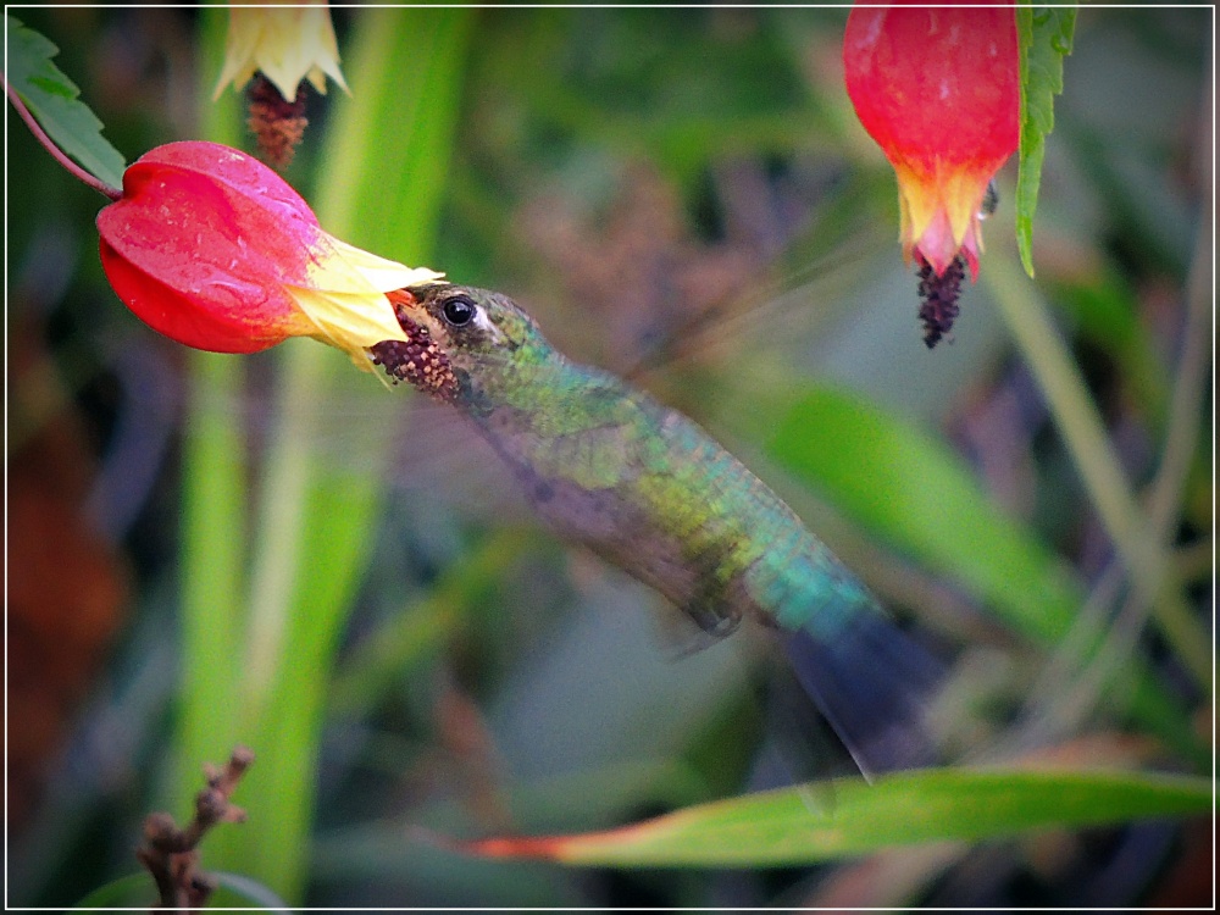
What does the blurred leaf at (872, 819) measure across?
1.0 centimeters.
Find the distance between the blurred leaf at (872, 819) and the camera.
28.0 centimeters.
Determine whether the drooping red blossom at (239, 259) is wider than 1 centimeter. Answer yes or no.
Yes.
